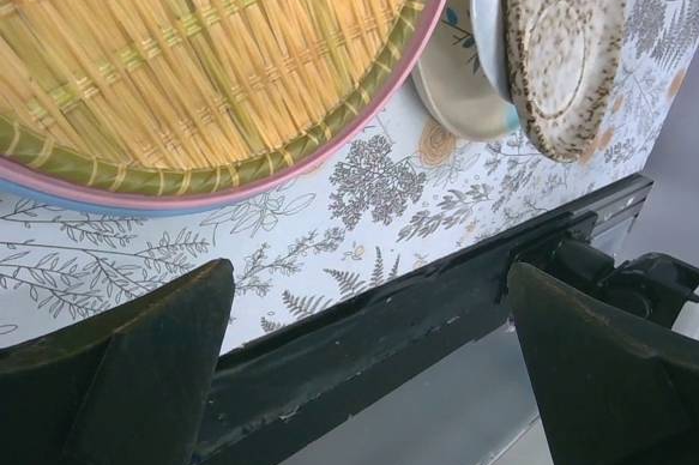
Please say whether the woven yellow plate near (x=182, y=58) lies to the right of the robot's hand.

no

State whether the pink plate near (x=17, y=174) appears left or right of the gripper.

From what I can see, left.

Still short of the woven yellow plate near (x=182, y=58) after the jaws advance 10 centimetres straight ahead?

no

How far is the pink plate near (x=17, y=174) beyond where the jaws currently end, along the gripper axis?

About 9 millimetres along the axis.

